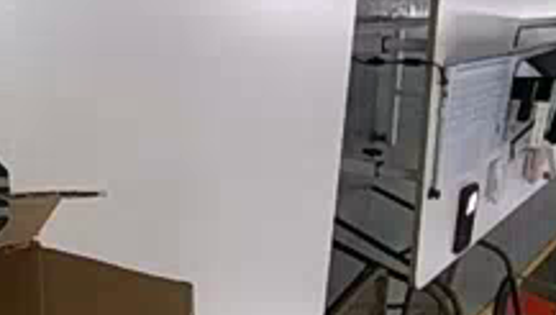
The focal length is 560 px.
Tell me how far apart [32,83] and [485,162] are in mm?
1152

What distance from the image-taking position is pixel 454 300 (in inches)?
67.30

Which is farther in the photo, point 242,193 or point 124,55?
point 242,193

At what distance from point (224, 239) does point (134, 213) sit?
104mm

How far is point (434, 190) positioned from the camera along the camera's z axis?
108.9 centimetres

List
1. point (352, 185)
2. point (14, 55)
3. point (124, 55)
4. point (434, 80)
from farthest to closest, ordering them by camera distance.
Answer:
point (352, 185)
point (434, 80)
point (124, 55)
point (14, 55)

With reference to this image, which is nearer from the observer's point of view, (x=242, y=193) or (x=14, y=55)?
(x=14, y=55)

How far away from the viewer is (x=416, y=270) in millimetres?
1131

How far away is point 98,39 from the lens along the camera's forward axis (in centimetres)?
34.4

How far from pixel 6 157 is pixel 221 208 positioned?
19.4cm

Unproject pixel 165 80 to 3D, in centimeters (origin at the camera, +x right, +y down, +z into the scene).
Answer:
(-8.0, -5.4, 39.2)

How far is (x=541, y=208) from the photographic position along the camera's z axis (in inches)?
219.30

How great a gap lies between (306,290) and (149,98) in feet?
0.986

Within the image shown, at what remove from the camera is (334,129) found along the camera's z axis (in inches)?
22.58

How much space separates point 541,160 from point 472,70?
59.2 centimetres

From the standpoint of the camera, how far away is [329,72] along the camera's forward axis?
54.9 cm

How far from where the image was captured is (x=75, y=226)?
353 millimetres

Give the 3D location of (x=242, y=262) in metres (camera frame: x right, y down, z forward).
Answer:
(-0.033, 0.096, 0.496)

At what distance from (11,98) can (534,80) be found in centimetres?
121.9

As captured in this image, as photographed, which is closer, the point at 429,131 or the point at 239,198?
the point at 239,198

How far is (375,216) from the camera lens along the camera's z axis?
2.502 metres

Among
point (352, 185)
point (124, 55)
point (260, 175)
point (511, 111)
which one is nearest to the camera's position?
point (124, 55)

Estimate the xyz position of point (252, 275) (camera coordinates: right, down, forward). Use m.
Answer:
(-0.025, 0.110, 0.510)
